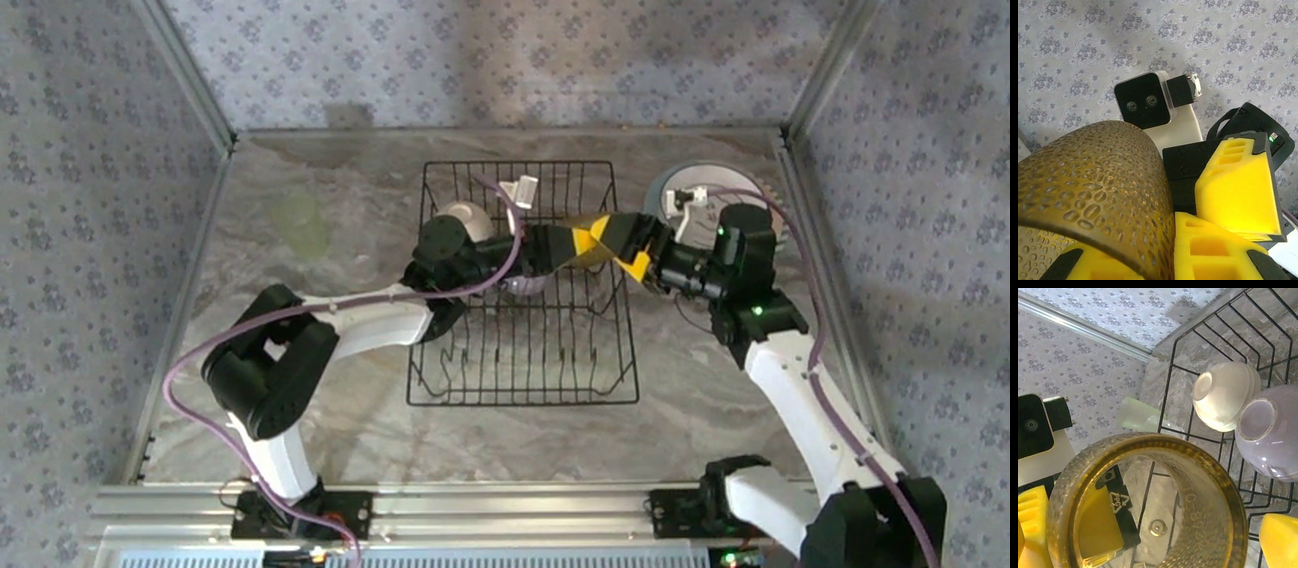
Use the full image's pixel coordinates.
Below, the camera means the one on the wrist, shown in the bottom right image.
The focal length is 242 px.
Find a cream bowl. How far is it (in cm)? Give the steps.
Position in the image: (1226, 394)
Endpoints: (1203, 422), (1243, 362)
Span in pixels = sqrt((1243 - 1203)^2 + (422 - 362)^2) = 72 px
Physical span: about 10.6 cm
Depth = focal length * physical span / span in pixels = 242 * 10.6 / 72 = 35.6 cm
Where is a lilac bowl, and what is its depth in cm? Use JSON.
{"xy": [1289, 433], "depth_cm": 23.7}
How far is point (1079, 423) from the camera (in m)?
0.823
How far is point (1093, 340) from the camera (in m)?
0.857
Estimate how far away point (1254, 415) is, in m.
0.268
